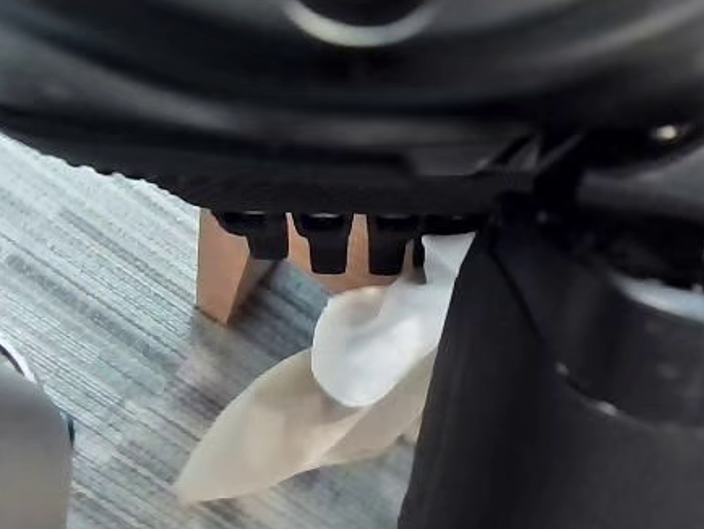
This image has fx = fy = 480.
What distance is the surface at [26, 33] from the camera at? 2.1 inches.
Give me the range from the camera to the surface at [487, 374]. 2.4 inches.
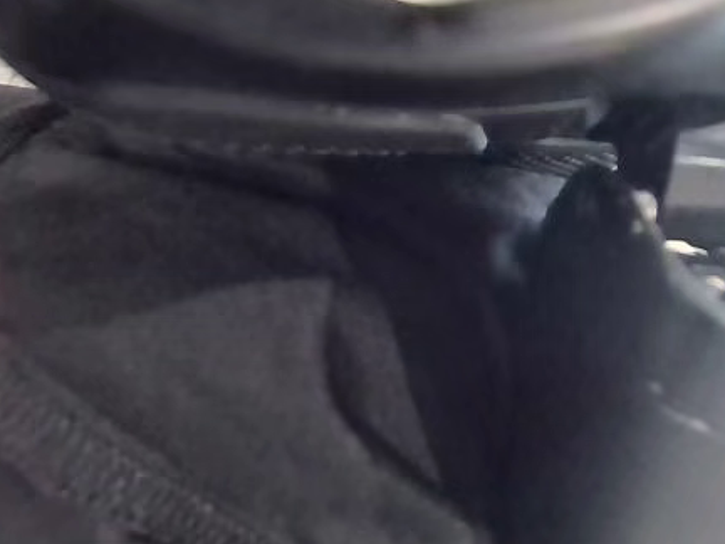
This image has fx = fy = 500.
What distance is the black cloth near [192, 418] from the camera at? 4.1 inches.
Give me the range from the camera to the surface at [361, 150]. 2.8 inches.
